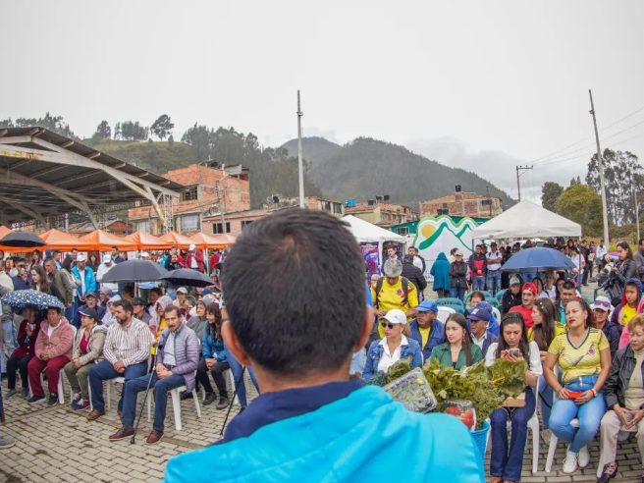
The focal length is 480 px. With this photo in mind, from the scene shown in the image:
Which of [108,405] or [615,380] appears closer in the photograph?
[615,380]

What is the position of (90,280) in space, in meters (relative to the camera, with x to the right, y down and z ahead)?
(-5.57, 0.93, 11.68)

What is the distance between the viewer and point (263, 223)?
3.54 ft

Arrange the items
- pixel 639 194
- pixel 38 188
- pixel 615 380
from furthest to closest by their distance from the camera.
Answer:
pixel 639 194
pixel 38 188
pixel 615 380

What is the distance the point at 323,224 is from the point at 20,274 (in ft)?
41.6

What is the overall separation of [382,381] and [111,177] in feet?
56.2

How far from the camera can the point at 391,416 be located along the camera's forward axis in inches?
36.2

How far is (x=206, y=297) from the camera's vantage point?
7349 millimetres

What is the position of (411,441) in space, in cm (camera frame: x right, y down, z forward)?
(17, 37, 91)

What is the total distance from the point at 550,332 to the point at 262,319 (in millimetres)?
5179

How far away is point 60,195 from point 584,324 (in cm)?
2053

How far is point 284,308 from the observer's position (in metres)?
1.01

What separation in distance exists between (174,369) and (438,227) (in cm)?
1415

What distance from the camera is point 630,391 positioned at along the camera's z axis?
14.4 ft

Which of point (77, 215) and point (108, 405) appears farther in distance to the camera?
point (77, 215)

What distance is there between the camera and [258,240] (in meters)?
1.05

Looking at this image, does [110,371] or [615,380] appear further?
[110,371]

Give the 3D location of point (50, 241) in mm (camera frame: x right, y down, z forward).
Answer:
(-7202, -13, 12881)

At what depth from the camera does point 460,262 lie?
38.3ft

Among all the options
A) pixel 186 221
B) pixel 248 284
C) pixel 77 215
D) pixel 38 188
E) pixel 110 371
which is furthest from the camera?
pixel 186 221

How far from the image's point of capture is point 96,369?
253 inches

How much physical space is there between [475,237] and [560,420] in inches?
366

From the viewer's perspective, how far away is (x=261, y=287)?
1019 millimetres
